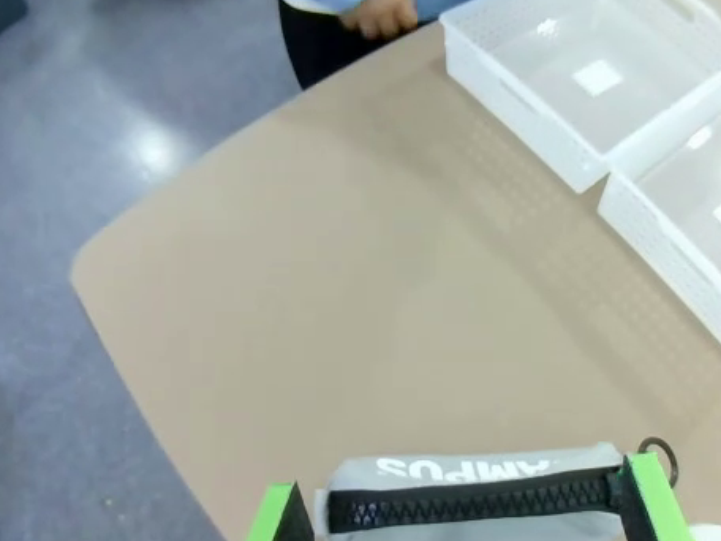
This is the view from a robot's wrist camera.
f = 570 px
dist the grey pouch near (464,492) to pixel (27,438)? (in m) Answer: Roughly 1.454 metres
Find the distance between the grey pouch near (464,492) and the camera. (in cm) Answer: Roughly 31.8 centimetres
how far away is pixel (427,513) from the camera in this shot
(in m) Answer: Roughly 0.317 metres
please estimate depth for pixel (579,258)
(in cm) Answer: Roughly 48.3 centimetres
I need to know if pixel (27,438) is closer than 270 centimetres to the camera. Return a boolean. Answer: True
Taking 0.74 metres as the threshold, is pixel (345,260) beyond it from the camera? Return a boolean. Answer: False
